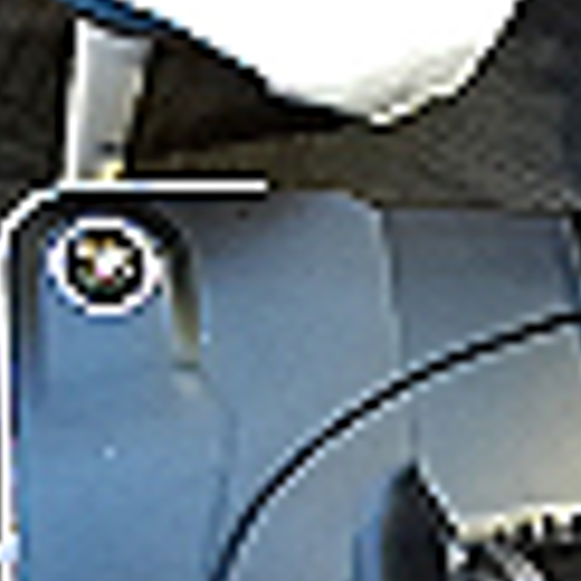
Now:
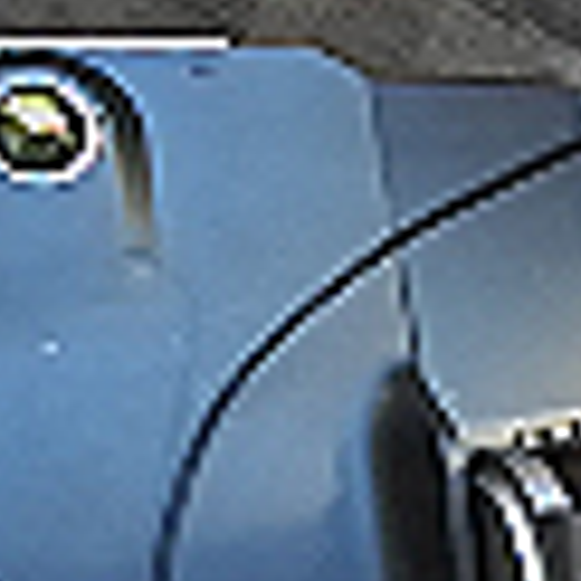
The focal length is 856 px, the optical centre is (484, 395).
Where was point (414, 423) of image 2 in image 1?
[417, 522]
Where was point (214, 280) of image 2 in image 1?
[250, 395]
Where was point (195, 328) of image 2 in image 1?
[233, 437]
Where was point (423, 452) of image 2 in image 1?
[426, 548]
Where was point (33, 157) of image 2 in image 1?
[101, 289]
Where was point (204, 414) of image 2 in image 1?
[242, 512]
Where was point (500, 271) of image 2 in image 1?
[489, 381]
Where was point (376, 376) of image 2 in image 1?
[386, 477]
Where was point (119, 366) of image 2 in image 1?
[168, 471]
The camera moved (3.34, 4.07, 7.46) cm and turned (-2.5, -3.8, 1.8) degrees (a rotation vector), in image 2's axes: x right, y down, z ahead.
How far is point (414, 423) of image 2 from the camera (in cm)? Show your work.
Match in image 1: (417, 522)
Lens distortion: small
Corrected for the turn = (417, 522) rotated by (2.5, 3.8, -1.8) degrees = (478, 485)
Shift in x = 478 − 414 = 64 px
Pixels from centre = 478 − 484 = -6 px
Depth = (focal length × move right − pixels from centre × move ahead) / shift = (856 × 3.34 − (-6) × 7.46) / 64 = (2859.04 − (-44.76)) / 64 = 2903.8 / 64 = 45.4 cm
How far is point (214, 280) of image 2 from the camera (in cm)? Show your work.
Match in image 1: (250, 395)
Lens distortion: small
Corrected for the turn = (250, 395) rotated by (2.5, 3.8, -1.8) degrees = (309, 364)
Shift in x = 309 − 214 = 95 px
Pixels from centre = 309 − 484 = -175 px
Depth = (focal length × move right − pixels from centre × move ahead) / shift = (856 × 3.34 − (-175) × 7.46) / 95 = (2859.04 − (-1305.5)) / 95 = 4164.54 / 95 = 43.8 cm
